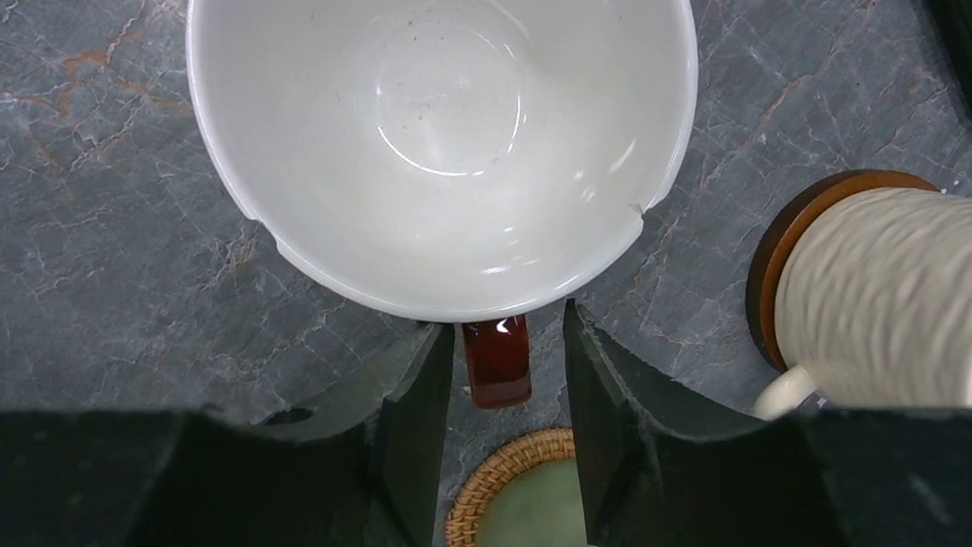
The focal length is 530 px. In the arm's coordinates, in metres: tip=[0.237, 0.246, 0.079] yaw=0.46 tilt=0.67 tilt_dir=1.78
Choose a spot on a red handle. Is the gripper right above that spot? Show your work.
Red handle: at (493, 338)
Going straight down, the gripper lands at: (508, 315)
Error right in the image ≈ -0.007 m
Error up in the image ≈ -0.002 m
Image right, in the arm's axes = (cos(yaw), sin(yaw)) = (cos(0.46), sin(0.46)) = (0.896, 0.444)
Image up, in the arm's axes = (-sin(yaw), cos(yaw)) = (-0.444, 0.896)
Move = error right × image right + error up × image up = -0.007 × (0.896, 0.444) + (-0.002) × (-0.444, 0.896) = (-0.005, -0.005) m
Goal = tip + move = (0.237, 0.246) + (-0.005, -0.005) = (0.232, 0.241) m
Length of the move = √((-0.005)² + (-0.005)²) = 0.007 m
Lined up (within 0.02 m)? 0.007 < 0.02, so yes
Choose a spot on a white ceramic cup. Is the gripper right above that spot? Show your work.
White ceramic cup: at (443, 101)
Going straight down, the gripper lands at: (508, 315)
Error right in the image ≈ -0.013 m
Error up in the image ≈ 0.059 m
Image right, in the arm's axes = (cos(yaw), sin(yaw)) = (cos(0.46), sin(0.46)) = (0.896, 0.444)
Image up, in the arm's axes = (-sin(yaw), cos(yaw)) = (-0.444, 0.896)
Move = error right × image right + error up × image up = -0.013 × (0.896, 0.444) + 0.059 × (-0.444, 0.896) = (-0.038, 0.047) m
Goal = tip + move = (0.237, 0.246) + (-0.038, 0.047) = (0.199, 0.293) m
Length of the move = √((-0.038)² + 0.047²) = 0.060 m
Lined up (within 0.02 m)? 0.060 ≥ 0.02, so no
